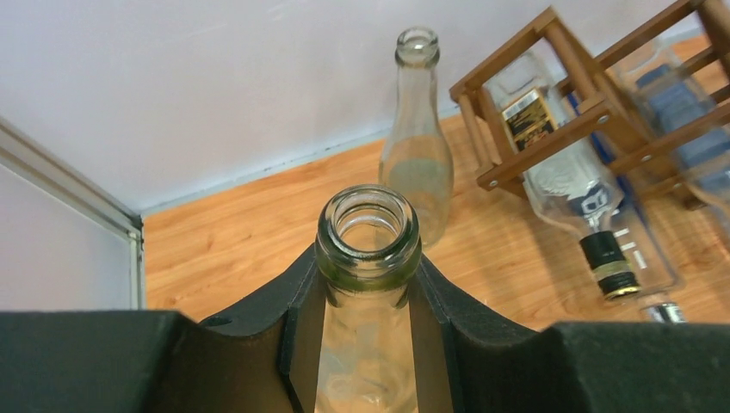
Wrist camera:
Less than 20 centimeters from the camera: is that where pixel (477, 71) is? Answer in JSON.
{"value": false}
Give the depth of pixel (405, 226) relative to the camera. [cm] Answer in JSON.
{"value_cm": 11.5}
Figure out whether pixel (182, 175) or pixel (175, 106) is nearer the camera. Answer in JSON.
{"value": "pixel (175, 106)"}
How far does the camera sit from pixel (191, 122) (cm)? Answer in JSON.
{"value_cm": 48.7}
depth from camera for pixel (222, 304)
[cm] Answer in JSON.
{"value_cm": 49.1}
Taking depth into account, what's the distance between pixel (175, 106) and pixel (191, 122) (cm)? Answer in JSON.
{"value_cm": 3.3}
